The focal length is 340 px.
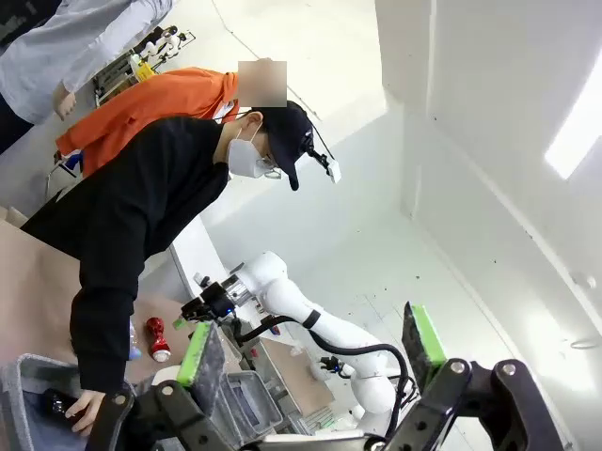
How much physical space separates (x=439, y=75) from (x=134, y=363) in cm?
210.9

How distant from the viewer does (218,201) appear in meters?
2.39

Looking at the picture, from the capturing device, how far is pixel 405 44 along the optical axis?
1898 mm

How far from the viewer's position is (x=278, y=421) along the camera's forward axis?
110.9 centimetres

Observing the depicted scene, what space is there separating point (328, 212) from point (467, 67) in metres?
1.90

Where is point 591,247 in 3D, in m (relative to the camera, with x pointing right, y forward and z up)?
(1.617, 1.408, -0.094)

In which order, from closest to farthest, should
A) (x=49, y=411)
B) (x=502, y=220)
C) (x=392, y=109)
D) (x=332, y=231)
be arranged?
(x=49, y=411) < (x=502, y=220) < (x=392, y=109) < (x=332, y=231)

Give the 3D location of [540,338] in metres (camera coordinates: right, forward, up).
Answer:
(2.196, 2.483, -0.995)

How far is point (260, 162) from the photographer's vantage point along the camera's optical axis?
35.38 inches

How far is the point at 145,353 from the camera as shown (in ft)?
2.62

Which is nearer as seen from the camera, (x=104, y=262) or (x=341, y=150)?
(x=104, y=262)

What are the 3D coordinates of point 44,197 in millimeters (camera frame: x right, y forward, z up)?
(-1762, 1865, 226)

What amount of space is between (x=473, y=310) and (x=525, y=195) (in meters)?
1.97

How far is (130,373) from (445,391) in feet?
2.64

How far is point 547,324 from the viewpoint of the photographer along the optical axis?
2252 millimetres

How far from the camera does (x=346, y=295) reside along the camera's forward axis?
3799 millimetres

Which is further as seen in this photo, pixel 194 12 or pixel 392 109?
pixel 194 12

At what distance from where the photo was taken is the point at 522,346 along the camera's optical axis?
289.7 centimetres

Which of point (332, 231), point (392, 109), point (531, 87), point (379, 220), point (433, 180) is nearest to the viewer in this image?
point (531, 87)

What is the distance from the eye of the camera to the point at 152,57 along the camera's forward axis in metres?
3.83

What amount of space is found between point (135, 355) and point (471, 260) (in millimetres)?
3113

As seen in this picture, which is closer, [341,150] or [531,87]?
[531,87]

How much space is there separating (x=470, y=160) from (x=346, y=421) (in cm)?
193.8
